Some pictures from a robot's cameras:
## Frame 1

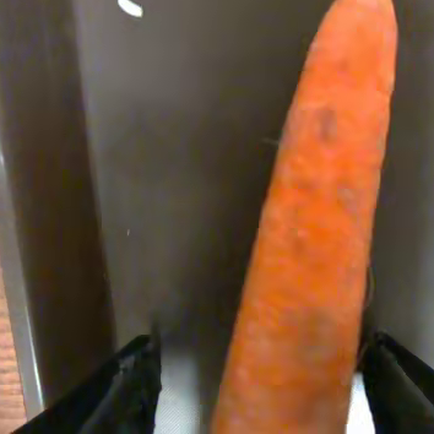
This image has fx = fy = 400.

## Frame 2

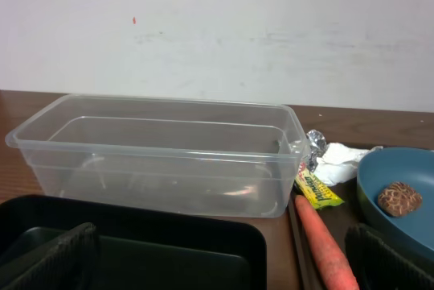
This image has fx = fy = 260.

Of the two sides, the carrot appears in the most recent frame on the right.
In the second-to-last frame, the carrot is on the right.
